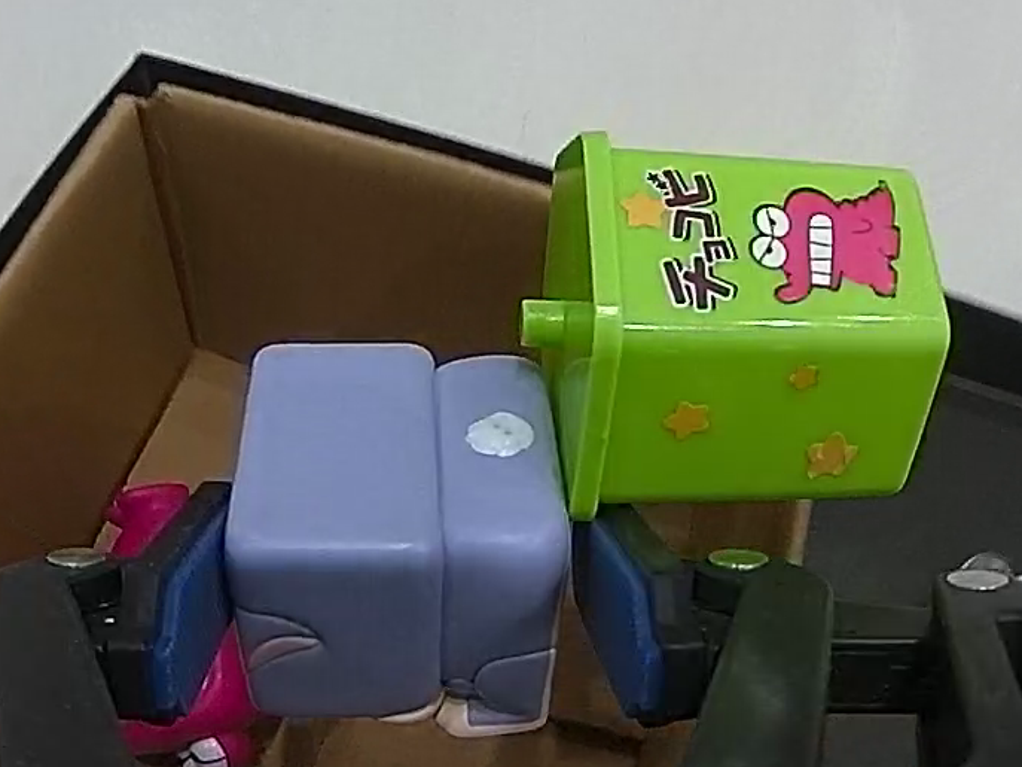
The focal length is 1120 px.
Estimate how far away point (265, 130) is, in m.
0.229
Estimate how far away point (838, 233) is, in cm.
11.9
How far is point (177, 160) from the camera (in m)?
0.242
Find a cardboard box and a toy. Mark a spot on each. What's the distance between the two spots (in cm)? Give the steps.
Cardboard box: at (201, 230), depth ≈ 25.5 cm
Toy: at (738, 329), depth ≈ 11.3 cm
Offset across the image ≈ 8.3 cm
Depth offset = 25.5 - 11.3 = 14.2 cm
Distance = sqrt(offset across the image^2 + depth offset^2) = sqrt(8.3^2 + 14.2^2) = 16.4 cm
